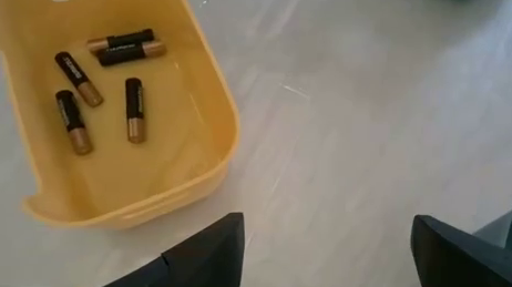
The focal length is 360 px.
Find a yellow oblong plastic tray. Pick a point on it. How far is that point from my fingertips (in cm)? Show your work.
Where the fingertips would meet: at (317, 230), depth ≈ 11.0 cm
Yellow oblong plastic tray: at (187, 88), depth ≈ 24.2 cm
Forward = object depth - fingertip depth = 24.2 - 11.0 = 13.2 cm
Right of the fingertips ≈ -7.5 cm
Down from the fingertips ≈ -7.3 cm
Total distance = √(forward² + right² + down²) = √(13.2² + (-7.5)² + (-7.3)²) = 16.8 cm
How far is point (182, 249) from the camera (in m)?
0.079
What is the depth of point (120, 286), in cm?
6.4
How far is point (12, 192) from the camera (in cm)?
21.2
